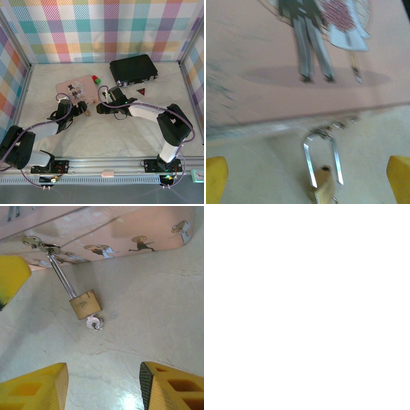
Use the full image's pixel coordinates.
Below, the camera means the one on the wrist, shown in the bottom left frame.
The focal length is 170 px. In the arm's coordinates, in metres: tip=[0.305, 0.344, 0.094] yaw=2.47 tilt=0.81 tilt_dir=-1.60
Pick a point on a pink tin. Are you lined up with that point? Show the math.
Pink tin: pixel (95, 223)
Going straight down, the gripper lands at: (148, 356)
Offset right in the image ≈ -0.010 m
Offset up in the image ≈ 0.099 m
Image right, in the arm's axes = (cos(yaw), sin(yaw)) = (cos(2.47), sin(2.47)) = (-0.783, 0.622)
Image up, in the arm's axes = (-sin(yaw), cos(yaw)) = (-0.622, -0.783)
Move = offset right × image right + offset up × image up = -0.010 × (-0.783, 0.622) + 0.099 × (-0.622, -0.783) = (-0.054, -0.084) m
Target = tip + move = (0.305, 0.344) + (-0.054, -0.084) = (0.251, 0.260) m
Distance to move = √((-0.054)² + (-0.084)²) = 0.100 m
Lined up (within 0.02 m)? 0.100 ≥ 0.02, so no
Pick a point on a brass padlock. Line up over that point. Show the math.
Brass padlock: pixel (85, 305)
Going straight down, the gripper lands at: (148, 356)
Offset right in the image ≈ -0.059 m
Offset up in the image ≈ 0.052 m
Image right, in the arm's axes = (cos(yaw), sin(yaw)) = (cos(2.47), sin(2.47)) = (-0.783, 0.622)
Image up, in the arm's axes = (-sin(yaw), cos(yaw)) = (-0.622, -0.783)
Move = offset right × image right + offset up × image up = -0.059 × (-0.783, 0.622) + 0.052 × (-0.622, -0.783) = (0.014, -0.077) m
Target = tip + move = (0.305, 0.344) + (0.014, -0.077) = (0.319, 0.267) m
Distance to move = √(0.014² + (-0.077)²) = 0.078 m
Lined up before moving (within 0.02 m)? 0.078 ≥ 0.02, so no
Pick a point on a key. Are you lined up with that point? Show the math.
Key: pixel (95, 322)
Going straight down, the gripper lands at: (148, 356)
Offset right in the image ≈ -0.059 m
Offset up in the image ≈ 0.035 m
Image right, in the arm's axes = (cos(yaw), sin(yaw)) = (cos(2.47), sin(2.47)) = (-0.783, 0.622)
Image up, in the arm's axes = (-sin(yaw), cos(yaw)) = (-0.622, -0.783)
Move = offset right × image right + offset up × image up = -0.059 × (-0.783, 0.622) + 0.035 × (-0.622, -0.783) = (0.024, -0.064) m
Target = tip + move = (0.305, 0.344) + (0.024, -0.064) = (0.329, 0.280) m
Distance to move = √(0.024² + (-0.064)²) = 0.068 m
Lined up (within 0.02 m)? 0.068 ≥ 0.02, so no
